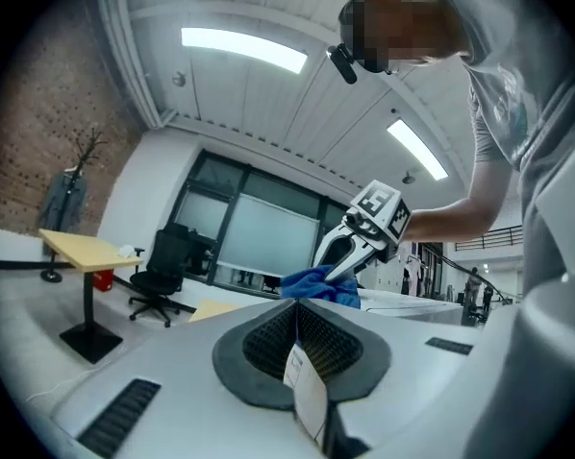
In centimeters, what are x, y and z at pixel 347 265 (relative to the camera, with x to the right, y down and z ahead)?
(10.0, 6.1, 22.7)

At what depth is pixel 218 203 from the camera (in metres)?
2.399

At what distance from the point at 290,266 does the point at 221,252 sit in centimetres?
125.0

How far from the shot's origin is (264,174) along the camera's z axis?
273.7 cm

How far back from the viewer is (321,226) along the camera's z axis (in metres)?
2.890

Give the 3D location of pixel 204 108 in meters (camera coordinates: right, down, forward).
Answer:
(-1.347, -1.905, 1.743)

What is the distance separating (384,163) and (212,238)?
3.102m

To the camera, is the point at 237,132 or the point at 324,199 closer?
the point at 237,132

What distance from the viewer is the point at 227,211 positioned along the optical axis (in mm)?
2349

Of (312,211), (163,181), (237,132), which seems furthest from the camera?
(312,211)

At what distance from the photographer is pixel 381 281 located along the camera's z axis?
2271 mm

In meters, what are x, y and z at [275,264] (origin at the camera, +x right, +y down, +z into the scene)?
(-0.220, 0.636, 2.583)

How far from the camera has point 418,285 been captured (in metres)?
2.752

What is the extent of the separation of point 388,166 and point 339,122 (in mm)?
1154

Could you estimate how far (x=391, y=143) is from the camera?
1.583 m

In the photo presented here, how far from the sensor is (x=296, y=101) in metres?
1.462

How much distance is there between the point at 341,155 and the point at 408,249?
10.173 ft

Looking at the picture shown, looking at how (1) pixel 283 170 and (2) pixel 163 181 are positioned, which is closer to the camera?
(2) pixel 163 181

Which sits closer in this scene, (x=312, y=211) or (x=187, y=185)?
(x=187, y=185)

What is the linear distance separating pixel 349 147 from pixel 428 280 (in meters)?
4.684

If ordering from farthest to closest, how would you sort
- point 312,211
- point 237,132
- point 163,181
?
point 312,211, point 237,132, point 163,181

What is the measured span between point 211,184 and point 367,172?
2.847 metres

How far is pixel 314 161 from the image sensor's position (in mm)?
2516
